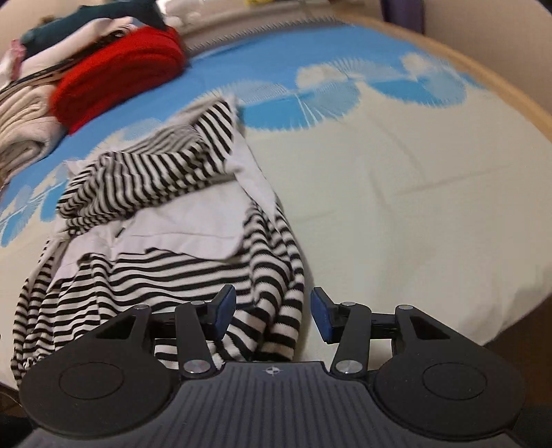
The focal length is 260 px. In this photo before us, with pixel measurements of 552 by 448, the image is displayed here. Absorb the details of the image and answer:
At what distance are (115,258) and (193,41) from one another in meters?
1.29

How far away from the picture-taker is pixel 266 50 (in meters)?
0.75

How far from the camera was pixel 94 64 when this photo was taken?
0.61 m

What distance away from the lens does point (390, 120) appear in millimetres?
377

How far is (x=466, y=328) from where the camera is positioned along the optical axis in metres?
0.18

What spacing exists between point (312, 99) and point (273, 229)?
12.95 inches

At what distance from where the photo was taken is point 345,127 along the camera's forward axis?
15.10 inches

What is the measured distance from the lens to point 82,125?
77.7 cm

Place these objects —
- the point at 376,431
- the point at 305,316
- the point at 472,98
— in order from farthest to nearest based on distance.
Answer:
the point at 472,98
the point at 305,316
the point at 376,431

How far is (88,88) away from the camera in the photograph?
67.0cm

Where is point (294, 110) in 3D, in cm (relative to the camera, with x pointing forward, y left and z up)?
(44.4, -3.7, 22.5)

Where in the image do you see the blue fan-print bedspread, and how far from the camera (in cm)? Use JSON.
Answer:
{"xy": [396, 192], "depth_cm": 28.7}

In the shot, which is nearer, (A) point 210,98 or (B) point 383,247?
(B) point 383,247

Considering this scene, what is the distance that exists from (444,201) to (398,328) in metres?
0.26

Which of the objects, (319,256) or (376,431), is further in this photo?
(319,256)

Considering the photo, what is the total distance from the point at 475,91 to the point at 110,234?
2.587ft

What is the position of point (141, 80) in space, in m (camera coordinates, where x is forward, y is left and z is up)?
(0.746, 0.493, 0.561)

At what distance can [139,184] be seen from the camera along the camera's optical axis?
1.125 feet
